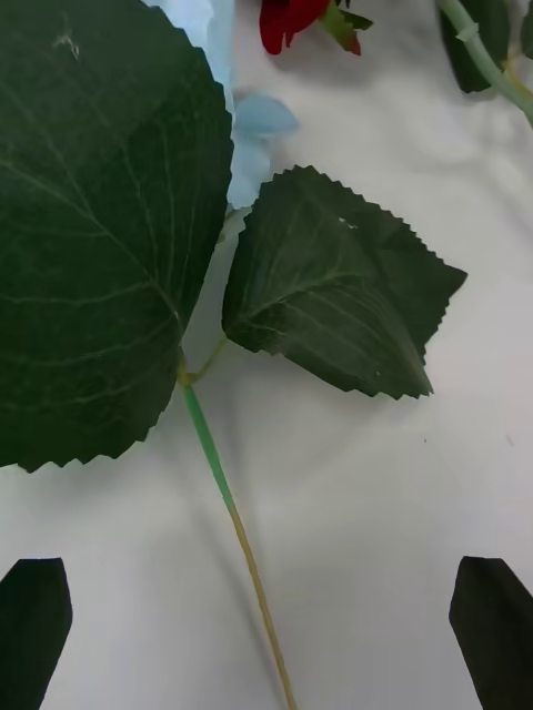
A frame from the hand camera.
Depth estimate for the spot at pixel [404, 315], please. Give it in inches. 6.8 in
What distance separates the spot at pixel [262, 483] from the camera? Give it in inches. 6.6 in
Depth estimate for the spot at pixel [102, 264], please. Give it in inches. 3.1 in
Give me the range from the camera to the spot at pixel [228, 444]. Give it in inches. 6.5 in
The spot at pixel [271, 626] — depth? Give it in inches. 6.6 in
the depth at the spot at pixel [475, 371]? Give it in inches. 7.2 in
how far the spot at pixel [475, 371] from the spot at pixel [228, 444]
Give it in inches. 4.2 in
How far is the spot at pixel [323, 695] from me, looking through this camera? Give it in inches. 6.8 in
